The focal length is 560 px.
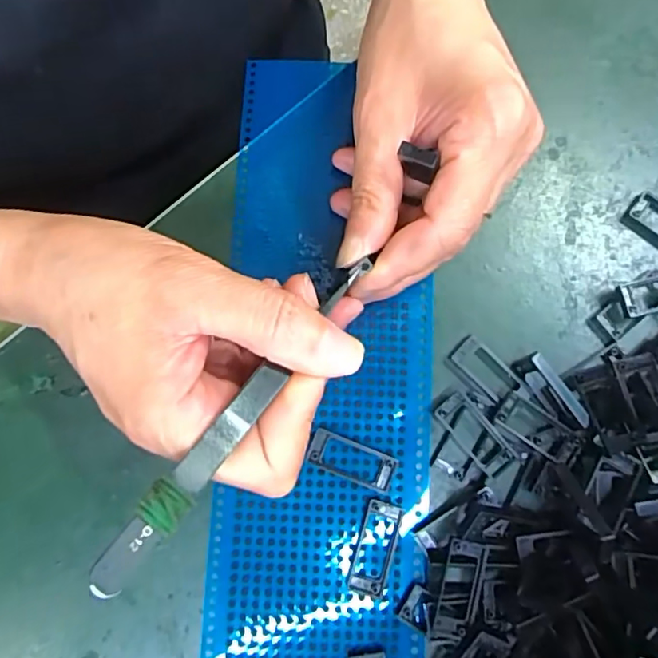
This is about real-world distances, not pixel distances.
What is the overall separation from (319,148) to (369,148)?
5.2cm

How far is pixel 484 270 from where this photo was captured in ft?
0.81

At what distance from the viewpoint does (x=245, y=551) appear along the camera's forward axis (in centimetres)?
22.8

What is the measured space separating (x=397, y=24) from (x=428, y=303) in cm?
10.9

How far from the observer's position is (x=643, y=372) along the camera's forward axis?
229 millimetres

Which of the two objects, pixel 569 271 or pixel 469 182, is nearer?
pixel 469 182

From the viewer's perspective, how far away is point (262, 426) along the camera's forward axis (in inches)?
6.86

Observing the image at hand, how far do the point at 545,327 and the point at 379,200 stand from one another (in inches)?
3.78

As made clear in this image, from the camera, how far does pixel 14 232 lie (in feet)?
0.62

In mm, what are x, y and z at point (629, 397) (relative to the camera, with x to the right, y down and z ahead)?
(124, 28, 229)

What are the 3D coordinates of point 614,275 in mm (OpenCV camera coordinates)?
(128, -24, 249)

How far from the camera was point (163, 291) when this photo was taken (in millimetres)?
171

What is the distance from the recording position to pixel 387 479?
0.23m

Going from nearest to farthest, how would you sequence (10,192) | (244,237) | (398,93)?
(398,93)
(244,237)
(10,192)

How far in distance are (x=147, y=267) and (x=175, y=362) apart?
31 millimetres

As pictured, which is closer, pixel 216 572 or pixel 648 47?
pixel 216 572

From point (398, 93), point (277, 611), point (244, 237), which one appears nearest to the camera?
point (398, 93)

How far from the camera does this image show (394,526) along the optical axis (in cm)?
22.8

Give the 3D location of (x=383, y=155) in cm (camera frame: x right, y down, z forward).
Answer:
(2.0, -6.5, 20.8)

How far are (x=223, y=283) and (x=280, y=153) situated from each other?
4.10 inches

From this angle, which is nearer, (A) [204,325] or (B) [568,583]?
(A) [204,325]

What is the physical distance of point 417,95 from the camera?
0.662 ft

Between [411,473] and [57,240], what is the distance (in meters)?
0.16
